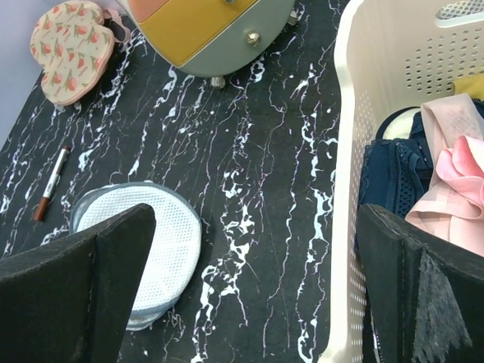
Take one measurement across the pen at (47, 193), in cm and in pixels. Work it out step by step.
Physical size ≈ 13.9 cm
Opposite edges: (36, 220), (67, 146)
Size in the image = √((67 − 36)² + (220 − 146)²) = 80 px
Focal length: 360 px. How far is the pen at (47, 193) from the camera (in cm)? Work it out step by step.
Depth = focal length × physical size ÷ size in the image = 360 × 13.9 ÷ 80 = 62.5 cm
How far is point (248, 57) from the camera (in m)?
0.54
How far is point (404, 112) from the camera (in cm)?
38.7
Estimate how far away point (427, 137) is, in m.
0.34
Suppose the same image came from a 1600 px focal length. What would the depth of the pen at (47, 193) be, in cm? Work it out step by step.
Depth = focal length × physical size ÷ size in the image = 1600 × 13.9 ÷ 80 = 278.0 cm
